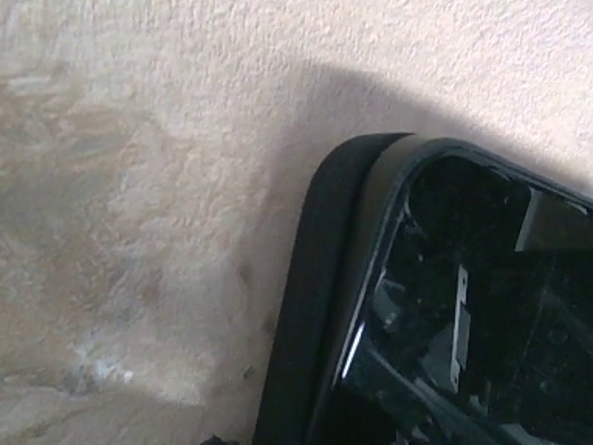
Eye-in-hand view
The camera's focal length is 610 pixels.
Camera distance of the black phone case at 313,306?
Estimated at 3.6 inches.
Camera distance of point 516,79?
Estimated at 5.0 inches.
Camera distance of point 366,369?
Estimated at 3.6 inches.
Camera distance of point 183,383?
Estimated at 3.6 inches.
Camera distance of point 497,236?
Estimated at 4.1 inches.
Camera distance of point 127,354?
Estimated at 3.4 inches.
